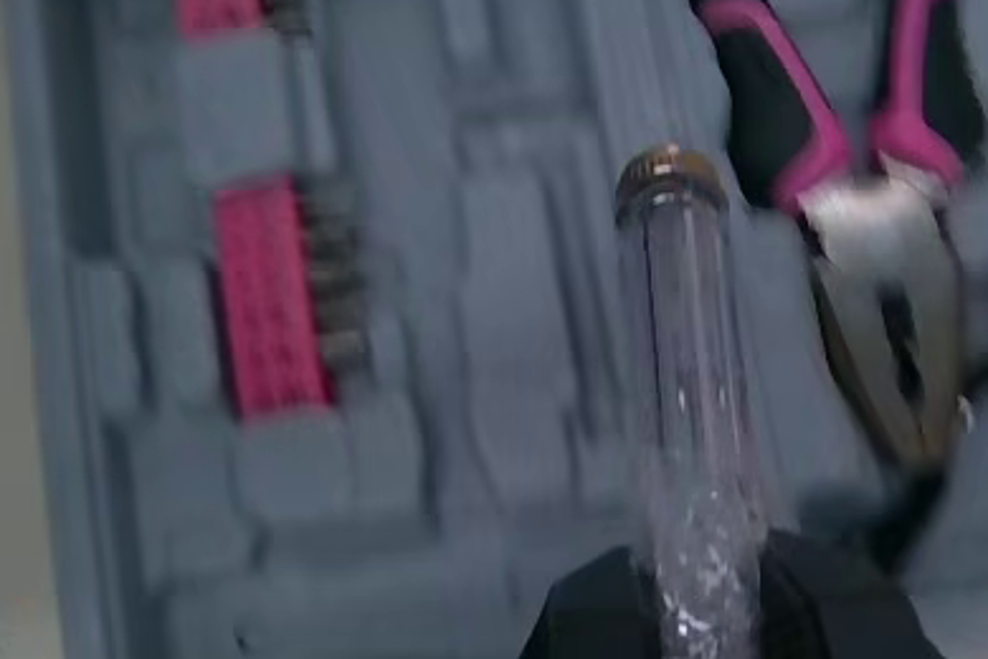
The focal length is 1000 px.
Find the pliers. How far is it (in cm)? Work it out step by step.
Location: (887, 282)
Edges: (738, 176), (984, 145)
Apparent size = √((984 - 738)² + (176 - 145)²) = 248 px
Physical size ≈ 4.8 cm
Distance from the camera = focal length · physical size / apparent size = 1000 · 4.8 / 248 = 19.4 cm
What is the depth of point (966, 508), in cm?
18.6
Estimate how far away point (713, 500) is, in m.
0.095
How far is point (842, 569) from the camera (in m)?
0.085
